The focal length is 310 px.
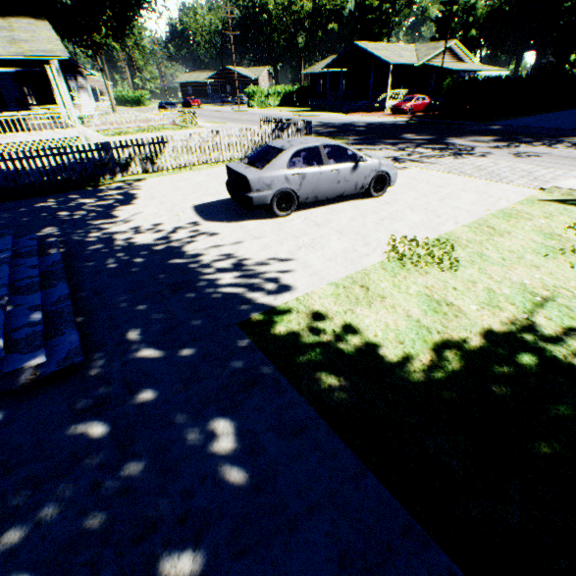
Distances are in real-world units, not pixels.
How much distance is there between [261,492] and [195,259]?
15.0 ft

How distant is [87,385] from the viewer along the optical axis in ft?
12.0

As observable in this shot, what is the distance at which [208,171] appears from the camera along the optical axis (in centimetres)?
1295

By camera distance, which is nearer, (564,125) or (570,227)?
(570,227)

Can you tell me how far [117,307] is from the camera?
494 cm

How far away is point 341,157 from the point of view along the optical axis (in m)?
8.10

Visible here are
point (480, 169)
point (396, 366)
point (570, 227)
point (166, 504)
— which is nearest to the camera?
point (166, 504)

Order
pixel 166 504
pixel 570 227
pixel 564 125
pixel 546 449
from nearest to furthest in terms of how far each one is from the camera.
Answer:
pixel 166 504, pixel 546 449, pixel 570 227, pixel 564 125

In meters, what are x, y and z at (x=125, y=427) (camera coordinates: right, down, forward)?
(-1.62, 1.38, 3.16)

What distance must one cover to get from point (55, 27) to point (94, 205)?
90.9 feet

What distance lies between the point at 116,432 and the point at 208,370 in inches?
41.8

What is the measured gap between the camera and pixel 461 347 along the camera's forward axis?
3841 millimetres

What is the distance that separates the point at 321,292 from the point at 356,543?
3297 millimetres

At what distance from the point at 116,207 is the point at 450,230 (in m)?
9.00

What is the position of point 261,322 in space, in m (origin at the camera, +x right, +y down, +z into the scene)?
(-0.37, 0.49, 4.46)

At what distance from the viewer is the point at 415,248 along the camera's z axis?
20.3 feet

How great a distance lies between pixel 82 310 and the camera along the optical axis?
492cm

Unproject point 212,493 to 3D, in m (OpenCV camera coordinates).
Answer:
(-0.62, 1.69, 2.59)

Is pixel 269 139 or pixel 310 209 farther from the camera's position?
pixel 269 139

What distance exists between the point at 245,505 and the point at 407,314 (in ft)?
10.3

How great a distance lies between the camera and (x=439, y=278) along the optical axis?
5239mm

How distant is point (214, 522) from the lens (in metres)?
2.41
